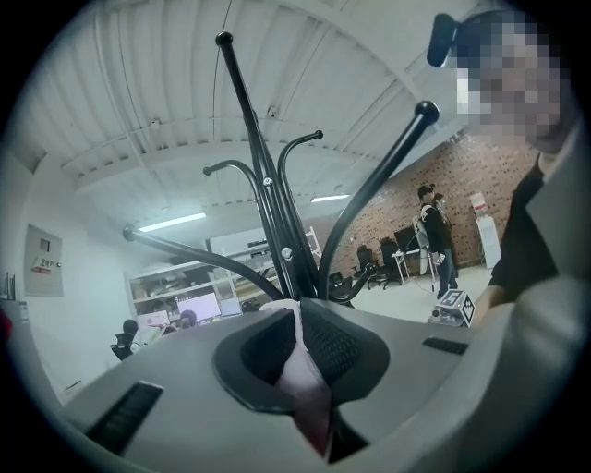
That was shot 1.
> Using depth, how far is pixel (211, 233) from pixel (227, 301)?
That's roughly 1.88 meters.
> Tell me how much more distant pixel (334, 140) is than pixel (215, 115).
Pixel (334, 140) is 0.90 meters farther back.
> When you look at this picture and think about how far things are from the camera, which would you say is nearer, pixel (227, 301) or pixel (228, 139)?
Pixel (228, 139) sits closer.
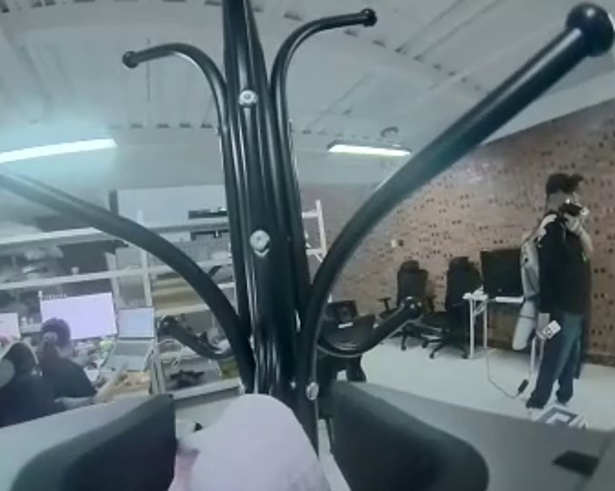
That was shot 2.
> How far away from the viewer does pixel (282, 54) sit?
Roughly 0.21 meters from the viewpoint.
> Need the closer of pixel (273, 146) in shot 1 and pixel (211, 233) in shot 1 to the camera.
Pixel (273, 146) in shot 1 is nearer the lens.
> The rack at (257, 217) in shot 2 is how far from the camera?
Roughly 0.16 meters from the viewpoint.
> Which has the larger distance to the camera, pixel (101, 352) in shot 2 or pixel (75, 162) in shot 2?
Pixel (75, 162) in shot 2 lies farther out.
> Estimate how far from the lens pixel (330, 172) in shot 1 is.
Depth: 2.71 meters.
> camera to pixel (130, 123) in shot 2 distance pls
It's 2.22 meters away.
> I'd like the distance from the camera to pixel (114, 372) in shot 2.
1.39 meters or so.
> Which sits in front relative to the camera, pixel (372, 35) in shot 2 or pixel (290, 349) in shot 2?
Closer: pixel (290, 349) in shot 2
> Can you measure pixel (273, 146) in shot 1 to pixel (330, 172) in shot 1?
Roughly 1.48 meters in a straight line.
